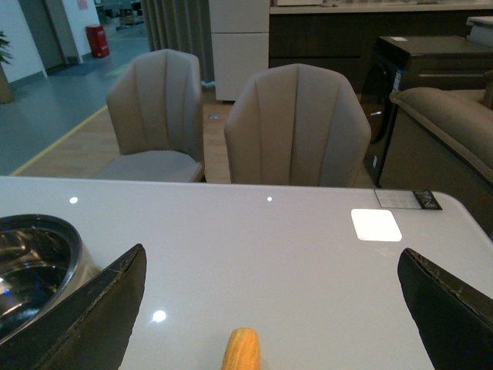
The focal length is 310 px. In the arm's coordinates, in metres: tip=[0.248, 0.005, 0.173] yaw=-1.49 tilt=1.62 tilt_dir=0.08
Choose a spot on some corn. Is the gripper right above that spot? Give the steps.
Corn: pixel (243, 351)
Going straight down, the gripper lands: below the picture
Gap right in the picture ≈ -0.020 m
Gap up in the picture ≈ 0.156 m
Picture right, in the arm's axes = (cos(yaw), sin(yaw)) = (cos(-1.49), sin(-1.49)) = (0.081, -0.997)
Picture up, in the arm's axes = (-sin(yaw), cos(yaw)) = (0.997, 0.081)
Move = gap right · picture right + gap up · picture up = -0.020 · (0.081, -0.997) + 0.156 · (0.997, 0.081) = (0.154, 0.033) m
New position = tip + move = (0.248, 0.005) + (0.154, 0.033) = (0.402, 0.038) m
Distance to move = √(0.154² + 0.033²) = 0.157 m
Lined up (within 0.02 m)? 0.157 ≥ 0.02, so no
